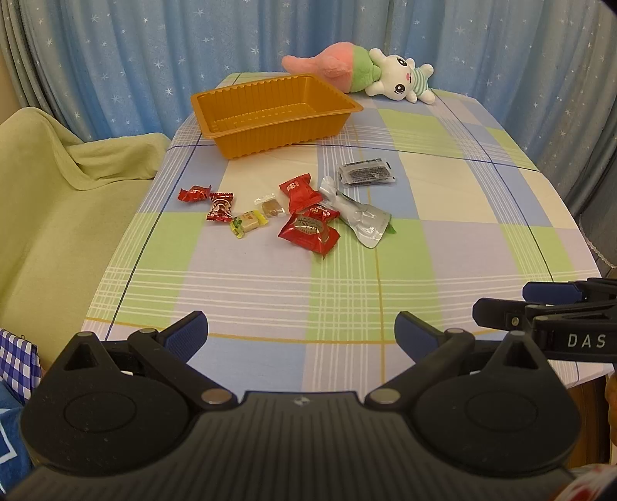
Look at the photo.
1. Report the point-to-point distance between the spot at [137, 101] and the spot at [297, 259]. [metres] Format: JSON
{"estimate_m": 1.051}
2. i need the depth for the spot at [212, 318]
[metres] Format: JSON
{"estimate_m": 0.289}
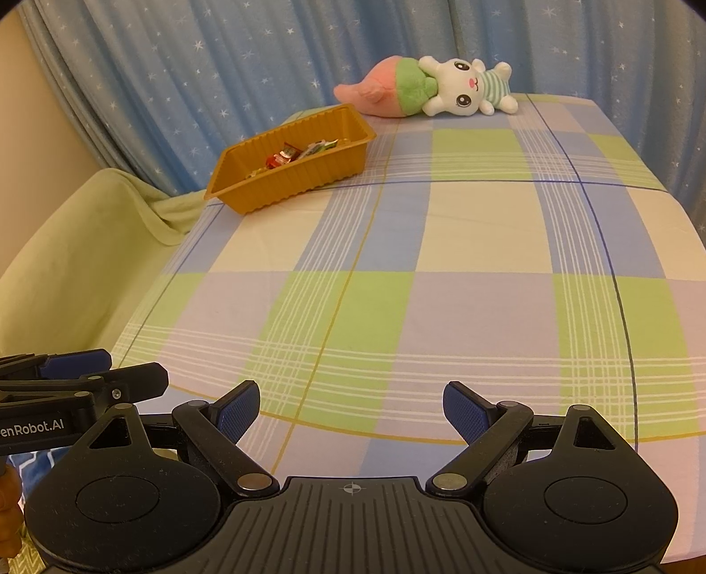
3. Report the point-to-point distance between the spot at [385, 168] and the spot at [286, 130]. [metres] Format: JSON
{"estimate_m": 0.231}
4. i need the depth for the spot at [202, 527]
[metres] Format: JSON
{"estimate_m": 0.040}
